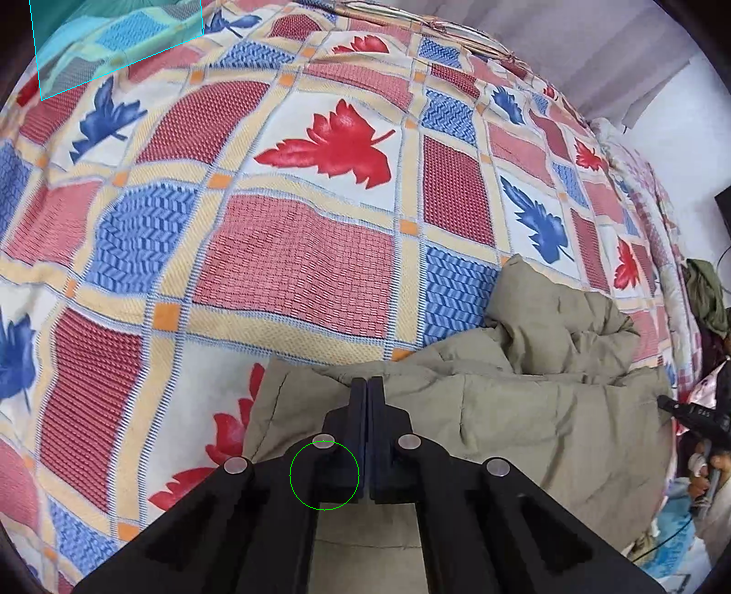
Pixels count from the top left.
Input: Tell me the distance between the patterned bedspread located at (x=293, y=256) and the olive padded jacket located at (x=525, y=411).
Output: It's about 19.1 cm.
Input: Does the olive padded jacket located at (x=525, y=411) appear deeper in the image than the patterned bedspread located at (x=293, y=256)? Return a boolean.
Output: false
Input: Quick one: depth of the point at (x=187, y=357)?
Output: Looks like 15.4 cm.
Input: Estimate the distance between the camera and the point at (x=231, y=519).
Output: I'd say 4.7 cm.
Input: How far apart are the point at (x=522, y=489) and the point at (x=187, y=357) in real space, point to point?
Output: roughly 18.6 cm
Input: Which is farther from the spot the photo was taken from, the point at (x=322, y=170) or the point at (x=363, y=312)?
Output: The farther one is the point at (x=322, y=170).
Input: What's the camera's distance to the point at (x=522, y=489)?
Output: Roughly 5.4 cm from the viewpoint.
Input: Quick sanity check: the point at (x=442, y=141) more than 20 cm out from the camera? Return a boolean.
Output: true
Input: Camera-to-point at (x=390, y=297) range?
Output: The depth is 21.6 cm.
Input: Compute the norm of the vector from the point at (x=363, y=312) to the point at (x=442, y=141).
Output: Somewhere around 27.5 cm.
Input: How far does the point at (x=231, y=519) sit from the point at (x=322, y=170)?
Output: Roughly 26.3 cm.
